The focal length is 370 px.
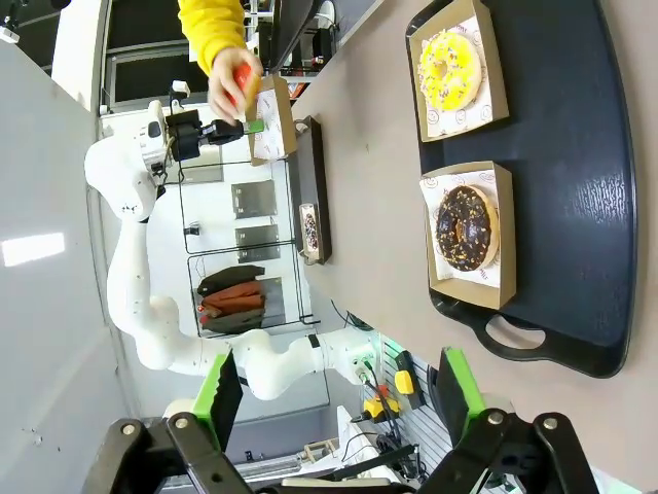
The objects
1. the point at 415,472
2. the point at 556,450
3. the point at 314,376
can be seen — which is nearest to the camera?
the point at 556,450

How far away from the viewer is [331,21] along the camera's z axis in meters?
2.630

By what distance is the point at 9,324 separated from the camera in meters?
1.701

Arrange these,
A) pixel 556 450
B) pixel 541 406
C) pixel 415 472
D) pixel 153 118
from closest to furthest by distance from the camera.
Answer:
1. pixel 556 450
2. pixel 541 406
3. pixel 153 118
4. pixel 415 472

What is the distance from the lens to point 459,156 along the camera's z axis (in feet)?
1.373

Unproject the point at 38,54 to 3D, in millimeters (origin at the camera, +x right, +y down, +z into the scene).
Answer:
(-3300, -2281, 2826)

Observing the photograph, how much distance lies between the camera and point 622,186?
0.735 feet

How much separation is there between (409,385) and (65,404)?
2814mm

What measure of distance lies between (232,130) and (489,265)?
0.470 meters

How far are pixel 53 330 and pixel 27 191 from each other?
3.589 ft

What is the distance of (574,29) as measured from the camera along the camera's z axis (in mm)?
227

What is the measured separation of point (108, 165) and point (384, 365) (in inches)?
34.03

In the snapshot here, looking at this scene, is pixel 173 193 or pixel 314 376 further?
pixel 314 376

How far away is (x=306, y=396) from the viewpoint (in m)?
4.624

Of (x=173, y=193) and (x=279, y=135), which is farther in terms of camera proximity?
(x=173, y=193)

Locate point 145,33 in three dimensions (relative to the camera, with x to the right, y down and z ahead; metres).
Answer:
(-2.212, -2.661, 3.534)

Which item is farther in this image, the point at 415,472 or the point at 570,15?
the point at 415,472

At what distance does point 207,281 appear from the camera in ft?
13.420

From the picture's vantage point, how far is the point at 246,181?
4.222 metres

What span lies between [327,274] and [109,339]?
3.727 meters

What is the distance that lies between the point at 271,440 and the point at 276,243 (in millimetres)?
2616

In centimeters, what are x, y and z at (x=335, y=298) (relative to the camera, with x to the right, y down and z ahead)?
(1.4, 11.2, 96.5)

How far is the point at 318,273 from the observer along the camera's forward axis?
108.8 cm
